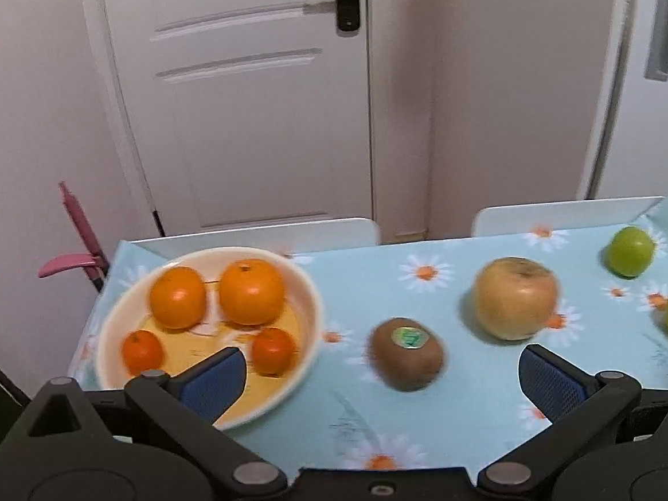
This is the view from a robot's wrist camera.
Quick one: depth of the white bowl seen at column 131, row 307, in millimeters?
353 millimeters
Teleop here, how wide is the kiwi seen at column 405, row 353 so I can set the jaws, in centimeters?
6.1 centimeters
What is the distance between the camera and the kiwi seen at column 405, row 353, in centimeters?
31.0 centimeters
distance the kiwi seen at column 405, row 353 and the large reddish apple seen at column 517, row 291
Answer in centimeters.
10.0 centimeters
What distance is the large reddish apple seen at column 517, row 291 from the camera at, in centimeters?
32.5 centimeters
